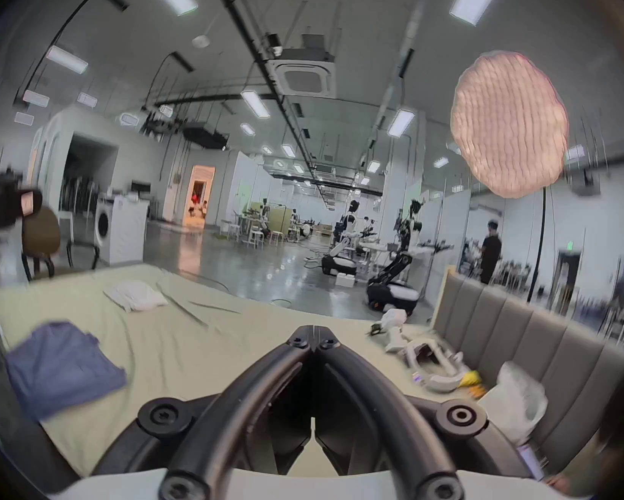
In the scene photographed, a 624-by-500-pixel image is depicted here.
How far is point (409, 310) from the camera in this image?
261.4 cm

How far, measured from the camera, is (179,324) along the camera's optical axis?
2.359 ft

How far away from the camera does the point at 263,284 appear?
300.7 centimetres

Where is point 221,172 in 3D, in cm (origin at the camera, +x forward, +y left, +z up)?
(683.9, 322.0, 270.3)

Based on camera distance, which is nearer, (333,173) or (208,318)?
(208,318)

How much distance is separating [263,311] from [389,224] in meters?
5.539

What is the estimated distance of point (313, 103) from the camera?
20.503 feet

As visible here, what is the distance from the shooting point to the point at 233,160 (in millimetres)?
6784

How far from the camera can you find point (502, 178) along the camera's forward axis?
0.900m

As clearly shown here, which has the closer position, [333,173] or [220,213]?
[220,213]

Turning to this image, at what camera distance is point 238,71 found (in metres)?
4.581

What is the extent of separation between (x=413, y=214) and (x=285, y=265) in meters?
2.746

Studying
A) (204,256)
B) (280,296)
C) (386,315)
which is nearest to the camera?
(386,315)

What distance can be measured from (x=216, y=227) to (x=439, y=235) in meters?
6.665

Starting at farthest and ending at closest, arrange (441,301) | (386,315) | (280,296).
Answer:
(280,296)
(441,301)
(386,315)

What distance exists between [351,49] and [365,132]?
3.997 m

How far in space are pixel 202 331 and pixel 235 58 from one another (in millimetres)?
6610

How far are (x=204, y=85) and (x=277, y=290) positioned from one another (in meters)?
7.255

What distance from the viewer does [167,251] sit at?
3.369 meters

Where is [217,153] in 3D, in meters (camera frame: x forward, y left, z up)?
(6.753, 3.441, 3.402)

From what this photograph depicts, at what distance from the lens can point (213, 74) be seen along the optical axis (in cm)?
470.3

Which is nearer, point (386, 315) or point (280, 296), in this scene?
point (386, 315)

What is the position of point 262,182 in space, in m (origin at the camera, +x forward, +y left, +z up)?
(7.747, 1.880, 2.544)
